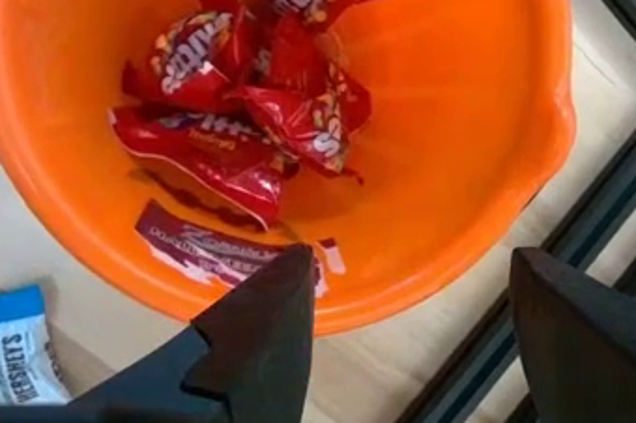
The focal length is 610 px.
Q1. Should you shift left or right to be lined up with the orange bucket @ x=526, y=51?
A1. Right.

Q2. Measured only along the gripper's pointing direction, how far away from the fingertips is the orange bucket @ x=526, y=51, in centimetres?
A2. 10.2 centimetres.

